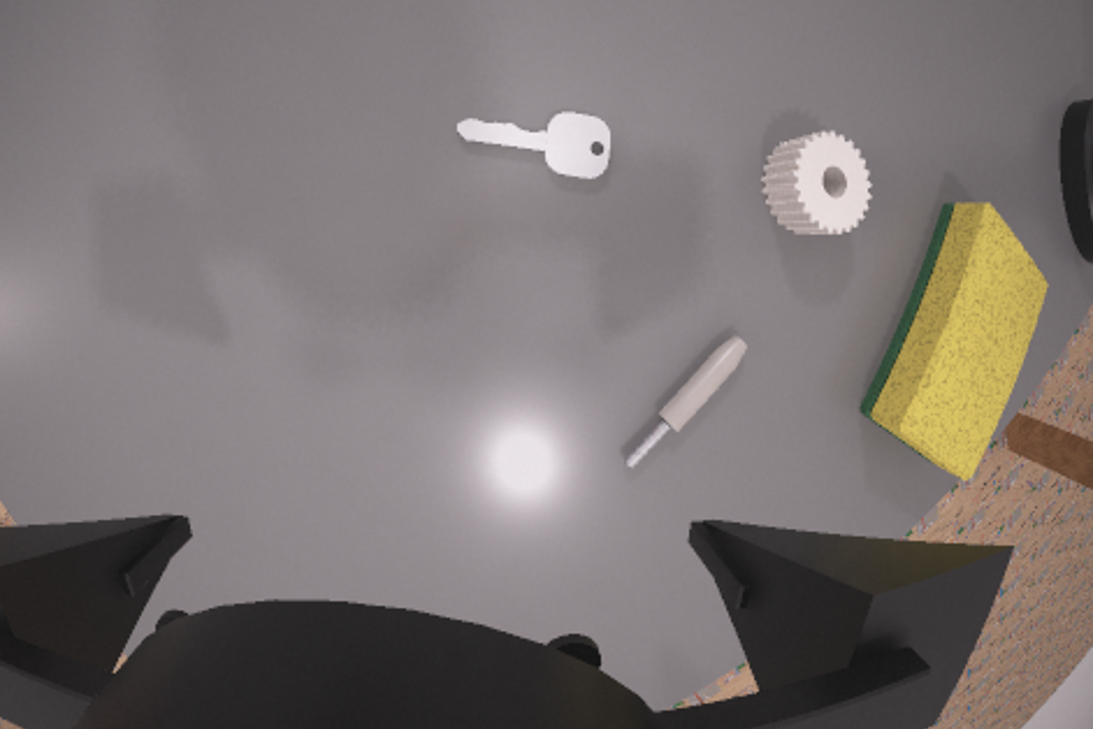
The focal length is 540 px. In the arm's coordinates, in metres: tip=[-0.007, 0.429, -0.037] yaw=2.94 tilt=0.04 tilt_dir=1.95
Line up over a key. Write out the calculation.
Key: pixel (553, 142)
Spot straight below the gripper: (443, 432)
Gap right in the image ≈ 0.032 m
Gap up in the image ≈ 0.083 m
Image right, in the arm's axes = (cos(yaw), sin(yaw)) = (cos(2.94), sin(2.94)) = (-0.980, 0.200)
Image up, in the arm's axes = (-sin(yaw), cos(yaw)) = (-0.200, -0.980)
Move = gap right * image right + gap up * image up = 0.032 * (-0.980, 0.200) + 0.083 * (-0.200, -0.980) = (-0.048, -0.075) m
New position = tip + move = (-0.007, 0.429) + (-0.048, -0.075) = (-0.055, 0.354) m
Distance to move = sqrt((-0.048)^2 + (-0.075)^2) = 0.089 m
Lined up before the move (within 0.02 m)? 0.089 >= 0.02, so no
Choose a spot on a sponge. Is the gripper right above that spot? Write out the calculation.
Sponge: pixel (959, 340)
Spot straight below the gripper: (443, 432)
Gap right in the image ≈ 0.172 m
Gap up in the image ≈ 0.030 m
Image right, in the arm's axes = (cos(yaw), sin(yaw)) = (cos(2.94), sin(2.94)) = (-0.980, 0.200)
Image up, in the arm's axes = (-sin(yaw), cos(yaw)) = (-0.200, -0.980)
Move = gap right * image right + gap up * image up = 0.172 * (-0.980, 0.200) + 0.030 * (-0.200, -0.980) = (-0.175, 0.005) m
New position = tip + move = (-0.007, 0.429) + (-0.175, 0.005) = (-0.182, 0.434) m
Distance to move = sqrt((-0.175)^2 + 0.005^2) = 0.175 m
Lined up (within 0.02 m)? 0.175 >= 0.02, so no
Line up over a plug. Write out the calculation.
Plug: pixel (692, 395)
Spot straight below the gripper: (443, 432)
Gap right in the image ≈ 0.074 m
Gap up in the image ≈ 0.012 m
Image right, in the arm's axes = (cos(yaw), sin(yaw)) = (cos(2.94), sin(2.94)) = (-0.980, 0.200)
Image up, in the arm's axes = (-sin(yaw), cos(yaw)) = (-0.200, -0.980)
Move = gap right * image right + gap up * image up = 0.074 * (-0.980, 0.200) + 0.012 * (-0.200, -0.980) = (-0.075, 0.003) m
New position = tip + move = (-0.007, 0.429) + (-0.075, 0.003) = (-0.082, 0.432) m
Distance to move = sqrt((-0.075)^2 + 0.003^2) = 0.075 m
Lined up before the move (within 0.02 m)? 0.075 >= 0.02, so no
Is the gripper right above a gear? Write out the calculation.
Gear: pixel (804, 186)
Spot straight below the gripper: (443, 432)
Gap right in the image ≈ 0.103 m
Gap up in the image ≈ 0.074 m
Image right, in the arm's axes = (cos(yaw), sin(yaw)) = (cos(2.94), sin(2.94)) = (-0.980, 0.200)
Image up, in the arm's axes = (-sin(yaw), cos(yaw)) = (-0.200, -0.980)
Move = gap right * image right + gap up * image up = 0.103 * (-0.980, 0.200) + 0.074 * (-0.200, -0.980) = (-0.116, -0.052) m
New position = tip + move = (-0.007, 0.429) + (-0.116, -0.052) = (-0.123, 0.377) m
Distance to move = sqrt((-0.116)^2 + (-0.052)^2) = 0.127 m
Lined up (within 0.02 m)? 0.127 >= 0.02, so no
